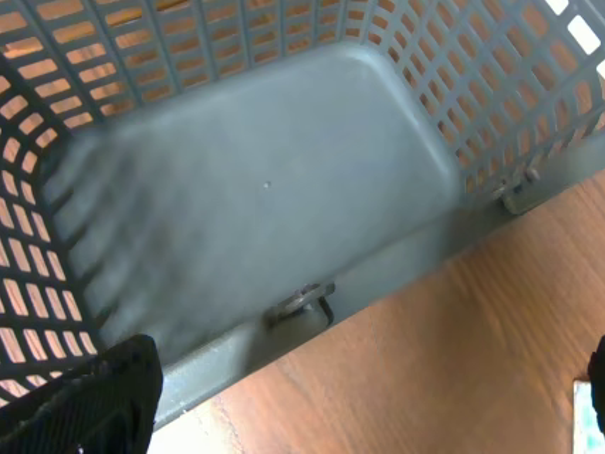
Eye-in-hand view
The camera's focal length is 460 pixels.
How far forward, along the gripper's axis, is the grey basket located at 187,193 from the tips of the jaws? Close to 31.7cm.
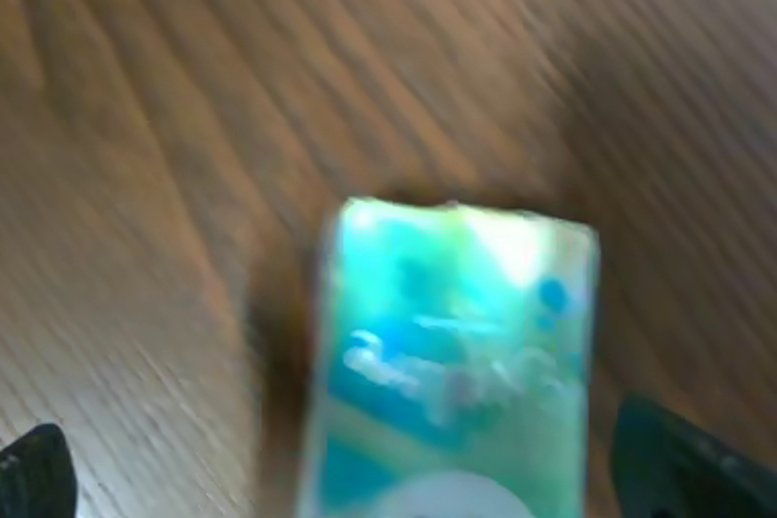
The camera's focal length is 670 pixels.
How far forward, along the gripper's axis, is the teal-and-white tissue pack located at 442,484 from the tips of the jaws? Close to 1.8cm.
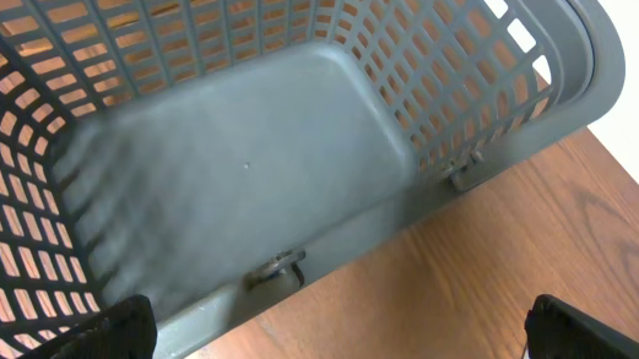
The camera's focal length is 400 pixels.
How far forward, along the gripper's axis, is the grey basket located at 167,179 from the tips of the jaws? Close to 31.1cm.
